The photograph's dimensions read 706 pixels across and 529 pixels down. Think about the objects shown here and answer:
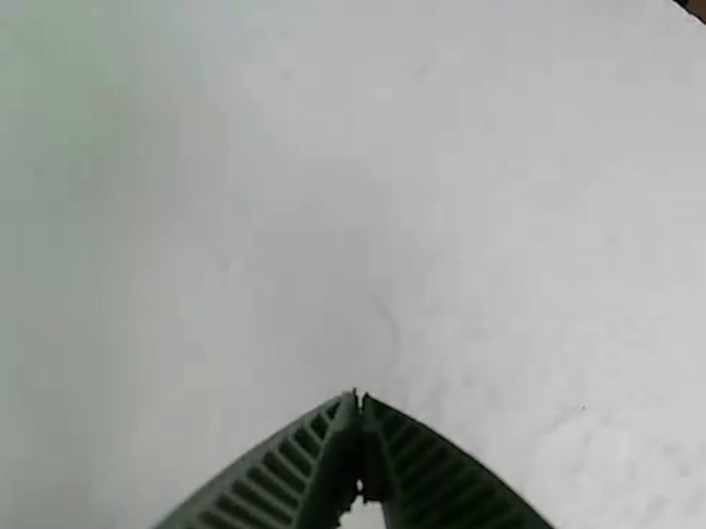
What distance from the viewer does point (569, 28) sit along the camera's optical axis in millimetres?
432

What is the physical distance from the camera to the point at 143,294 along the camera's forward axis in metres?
0.340

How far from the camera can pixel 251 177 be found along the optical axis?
1.211 feet

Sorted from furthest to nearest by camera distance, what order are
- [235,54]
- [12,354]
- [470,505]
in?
1. [235,54]
2. [12,354]
3. [470,505]

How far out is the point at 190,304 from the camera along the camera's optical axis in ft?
1.120

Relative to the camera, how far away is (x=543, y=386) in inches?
13.84

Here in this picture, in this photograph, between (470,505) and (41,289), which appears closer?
(470,505)

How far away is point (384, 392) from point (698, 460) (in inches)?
7.02

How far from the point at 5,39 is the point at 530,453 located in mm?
365

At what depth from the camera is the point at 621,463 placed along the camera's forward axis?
0.343 meters

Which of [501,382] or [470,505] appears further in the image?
[501,382]

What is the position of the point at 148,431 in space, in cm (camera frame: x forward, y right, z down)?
(31.9, -9.8, 8.0)

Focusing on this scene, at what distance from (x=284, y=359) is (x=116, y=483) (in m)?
0.095

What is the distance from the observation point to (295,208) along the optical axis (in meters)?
0.366

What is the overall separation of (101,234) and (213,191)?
0.199 ft

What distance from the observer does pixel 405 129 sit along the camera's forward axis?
393 millimetres

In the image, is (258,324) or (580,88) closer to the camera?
(258,324)

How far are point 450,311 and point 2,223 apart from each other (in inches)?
9.29

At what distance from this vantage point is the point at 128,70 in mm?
382

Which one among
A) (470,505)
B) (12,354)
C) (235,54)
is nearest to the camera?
(470,505)

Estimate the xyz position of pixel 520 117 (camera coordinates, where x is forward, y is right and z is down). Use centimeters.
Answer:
(40.5, 10.5, -9.2)

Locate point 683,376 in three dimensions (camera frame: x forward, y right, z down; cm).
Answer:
(36.3, 18.9, 6.4)

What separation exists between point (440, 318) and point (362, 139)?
0.380 feet
